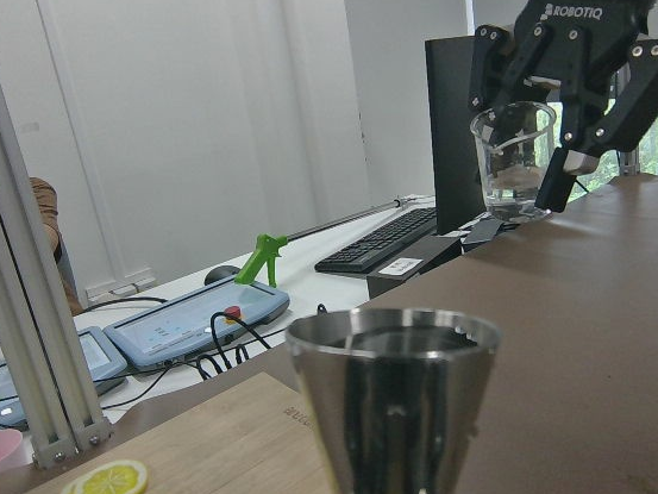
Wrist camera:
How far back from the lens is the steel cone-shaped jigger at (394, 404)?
Approximately 11.0 centimeters.
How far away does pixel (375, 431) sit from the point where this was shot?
Approximately 11.3 centimeters.
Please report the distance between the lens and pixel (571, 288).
Approximately 73.1 centimeters.
